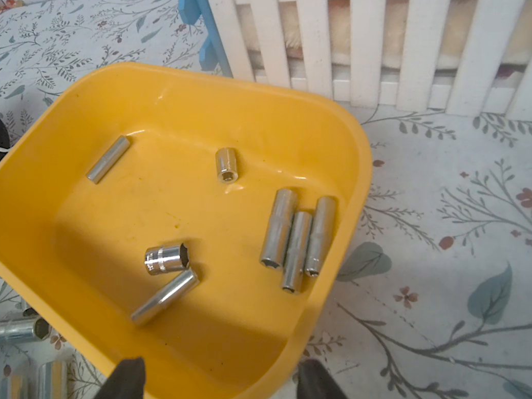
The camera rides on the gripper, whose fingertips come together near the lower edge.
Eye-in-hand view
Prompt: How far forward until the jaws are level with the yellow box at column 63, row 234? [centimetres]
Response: 17.6 centimetres.

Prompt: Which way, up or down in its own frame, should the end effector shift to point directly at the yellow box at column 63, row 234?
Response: Down.

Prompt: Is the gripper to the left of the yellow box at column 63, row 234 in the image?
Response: No.

